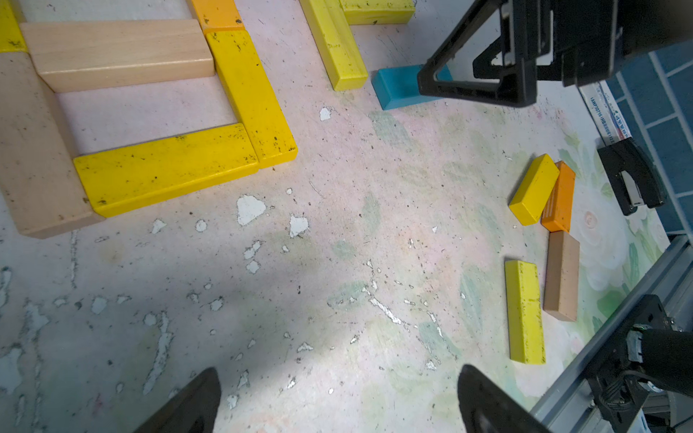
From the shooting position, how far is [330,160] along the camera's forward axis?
19.6 centimetres

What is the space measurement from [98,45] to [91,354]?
16.0 centimetres

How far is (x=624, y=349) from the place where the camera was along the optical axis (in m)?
0.277

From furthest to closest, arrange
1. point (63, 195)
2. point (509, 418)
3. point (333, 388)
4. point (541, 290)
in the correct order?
point (541, 290) > point (333, 388) > point (63, 195) > point (509, 418)

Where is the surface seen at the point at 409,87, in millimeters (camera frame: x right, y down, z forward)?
(63, -121, 218)

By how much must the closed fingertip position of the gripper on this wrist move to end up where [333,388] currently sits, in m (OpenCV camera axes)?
(-0.003, 0.050, 0.071)

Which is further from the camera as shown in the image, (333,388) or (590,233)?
(590,233)

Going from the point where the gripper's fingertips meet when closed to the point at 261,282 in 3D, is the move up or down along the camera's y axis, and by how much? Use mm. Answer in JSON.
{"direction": "up", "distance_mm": 19}

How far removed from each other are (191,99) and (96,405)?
0.566ft

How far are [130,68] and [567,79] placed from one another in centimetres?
25.9

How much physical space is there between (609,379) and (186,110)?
46.3cm

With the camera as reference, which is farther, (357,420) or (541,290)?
(541,290)

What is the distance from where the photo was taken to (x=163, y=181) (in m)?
0.138

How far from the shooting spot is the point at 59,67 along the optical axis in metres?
0.130

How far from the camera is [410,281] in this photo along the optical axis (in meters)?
0.203

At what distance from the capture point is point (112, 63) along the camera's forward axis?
0.458 ft

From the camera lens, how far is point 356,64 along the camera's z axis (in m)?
0.204

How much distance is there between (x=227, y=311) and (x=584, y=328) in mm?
380

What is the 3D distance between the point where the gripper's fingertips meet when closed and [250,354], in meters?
0.081

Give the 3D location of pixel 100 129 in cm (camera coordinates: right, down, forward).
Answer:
(-14.1, -5.7, 14.3)

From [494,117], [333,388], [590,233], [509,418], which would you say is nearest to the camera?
[509,418]

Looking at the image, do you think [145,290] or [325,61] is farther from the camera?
[325,61]

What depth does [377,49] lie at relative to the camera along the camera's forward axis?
236 millimetres

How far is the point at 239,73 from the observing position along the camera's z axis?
166mm

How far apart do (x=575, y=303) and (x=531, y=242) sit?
0.238ft

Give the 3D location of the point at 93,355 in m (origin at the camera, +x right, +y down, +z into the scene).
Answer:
(-0.126, 0.060, 0.125)

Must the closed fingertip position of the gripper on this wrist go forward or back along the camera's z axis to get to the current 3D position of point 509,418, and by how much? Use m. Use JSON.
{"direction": "back", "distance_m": 0.030}
